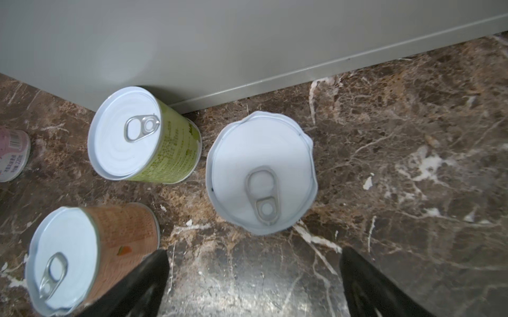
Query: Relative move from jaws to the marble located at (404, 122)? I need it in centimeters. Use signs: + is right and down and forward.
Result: (13.4, -4.2, 8.8)
